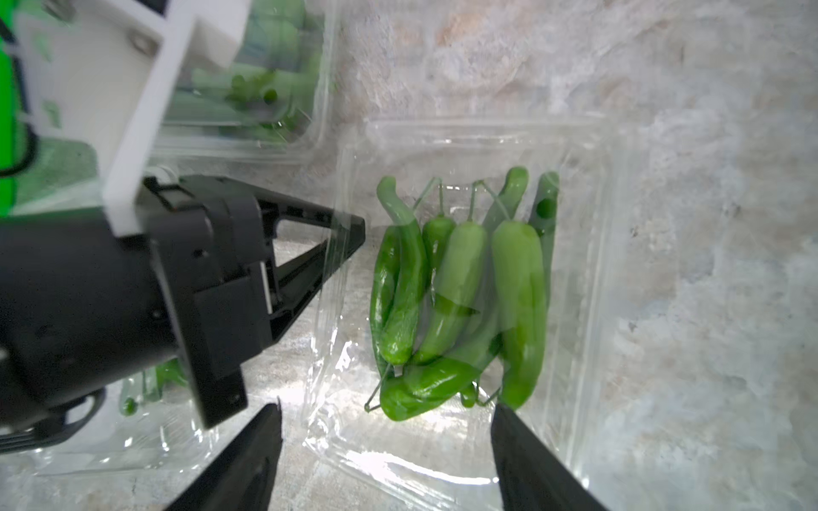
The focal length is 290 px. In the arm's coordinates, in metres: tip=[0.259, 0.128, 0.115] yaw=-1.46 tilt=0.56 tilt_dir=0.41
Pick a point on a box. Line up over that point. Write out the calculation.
Box: pixel (589, 265)
Going straight down, the gripper lands at: (415, 358)
Offset right in the picture ~ 0.107 m
Offset up in the picture ~ 0.051 m
Picture right, in the arm's axes = (cos(yaw), sin(yaw)) = (cos(-1.46), sin(-1.46)) = (0.111, -0.994)
Picture up, in the arm's axes = (-sin(yaw), cos(yaw)) = (0.994, 0.111)
Move = offset right * picture right + offset up * picture up = 0.107 * (0.111, -0.994) + 0.051 * (0.994, 0.111) = (0.063, -0.101) m
New position = tip + move = (0.259, 0.128) + (0.063, -0.101) = (0.322, 0.027) m
Distance to move = sqrt(0.063**2 + (-0.101)**2) = 0.119 m
Lined up before the move (within 0.02 m)? 0.119 >= 0.02, so no
